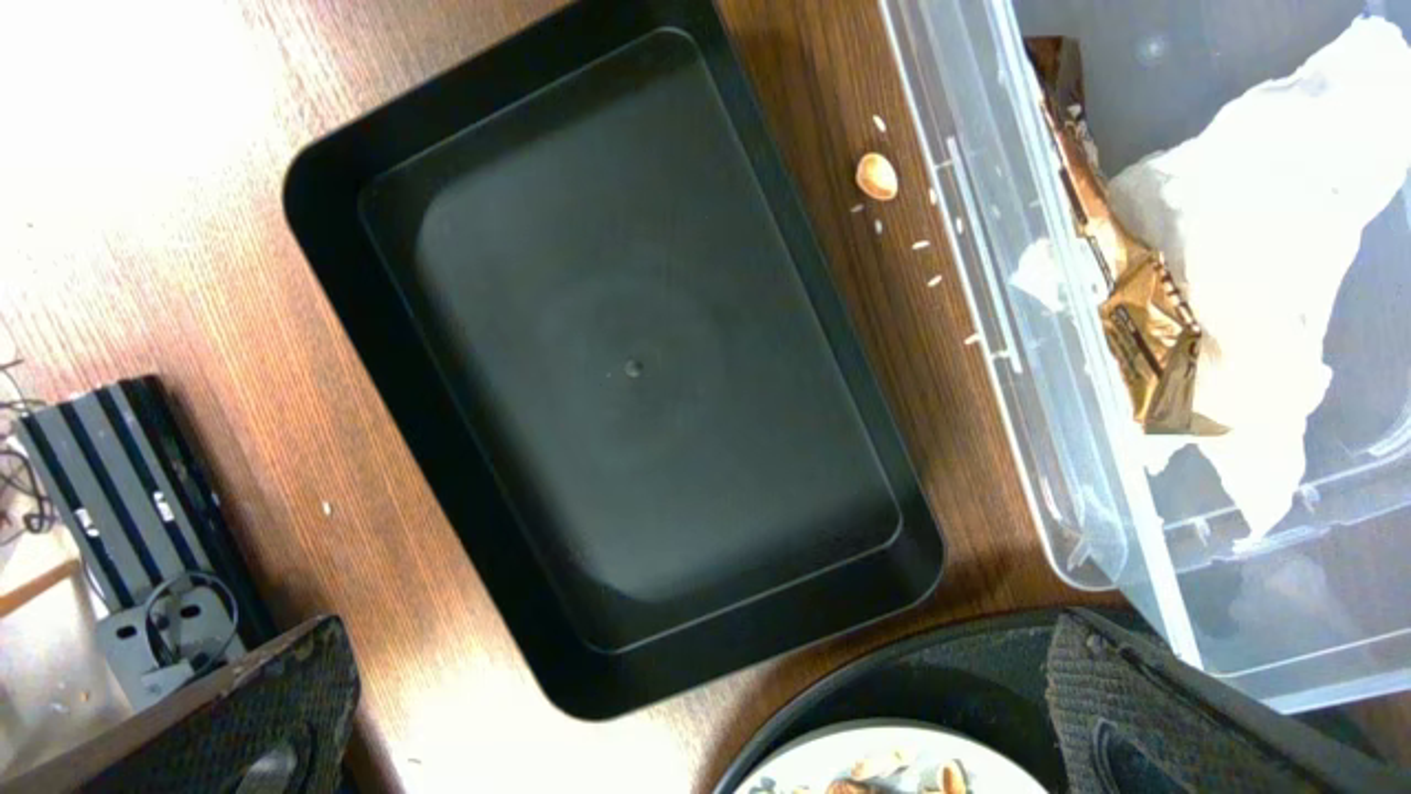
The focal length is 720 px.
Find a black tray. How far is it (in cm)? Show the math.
Location: (552, 223)
Opposite edges: (476, 57), (744, 665)
Apparent size = sqrt((744 - 476)^2 + (665 - 57)^2) = 664 px
Real size: about 27.5 cm
Depth = focal length * real size / apparent size = 720 * 27.5 / 664 = 29.8 cm
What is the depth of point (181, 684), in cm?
34.1
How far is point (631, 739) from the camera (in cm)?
36.4
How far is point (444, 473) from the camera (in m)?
0.31
